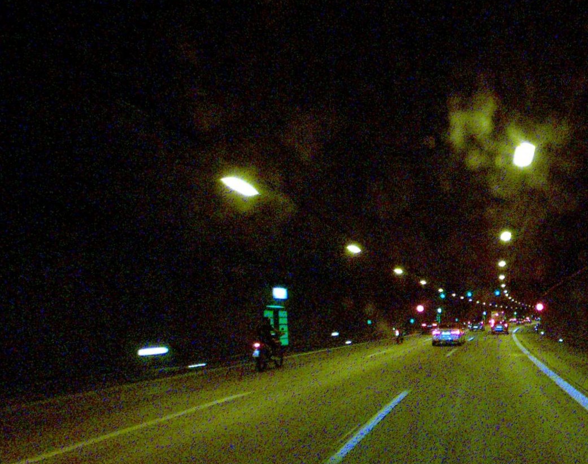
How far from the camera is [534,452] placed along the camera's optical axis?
17.9 feet

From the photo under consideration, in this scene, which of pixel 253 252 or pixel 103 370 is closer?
pixel 103 370

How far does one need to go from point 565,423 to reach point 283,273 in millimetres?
23703

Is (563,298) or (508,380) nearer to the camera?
(508,380)

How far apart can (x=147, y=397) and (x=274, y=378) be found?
3.88 meters

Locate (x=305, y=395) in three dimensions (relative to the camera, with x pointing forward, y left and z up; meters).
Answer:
(11.70, -0.22, -3.36)

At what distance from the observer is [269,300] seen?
28441 millimetres

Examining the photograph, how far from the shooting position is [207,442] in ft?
24.6

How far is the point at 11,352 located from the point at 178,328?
6.71 metres

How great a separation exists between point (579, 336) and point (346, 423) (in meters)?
27.2

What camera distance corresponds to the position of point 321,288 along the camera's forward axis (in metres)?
36.0

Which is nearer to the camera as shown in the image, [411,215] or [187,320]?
[411,215]

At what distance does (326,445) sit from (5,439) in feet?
15.1

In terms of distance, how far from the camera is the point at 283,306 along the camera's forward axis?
2977cm

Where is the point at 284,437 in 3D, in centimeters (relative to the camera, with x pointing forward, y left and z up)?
(740, 14, -267)

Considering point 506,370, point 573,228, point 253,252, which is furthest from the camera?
point 253,252

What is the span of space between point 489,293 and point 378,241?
53.9m

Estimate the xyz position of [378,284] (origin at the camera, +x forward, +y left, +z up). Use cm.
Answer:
(4678, -697, -415)

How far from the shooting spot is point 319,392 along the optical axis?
39.6 feet

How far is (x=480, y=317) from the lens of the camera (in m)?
66.4

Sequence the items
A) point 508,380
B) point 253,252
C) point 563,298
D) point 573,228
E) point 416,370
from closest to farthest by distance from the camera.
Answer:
point 508,380 < point 416,370 < point 573,228 < point 253,252 < point 563,298

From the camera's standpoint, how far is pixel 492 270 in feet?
123

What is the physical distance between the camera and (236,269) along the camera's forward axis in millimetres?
24686
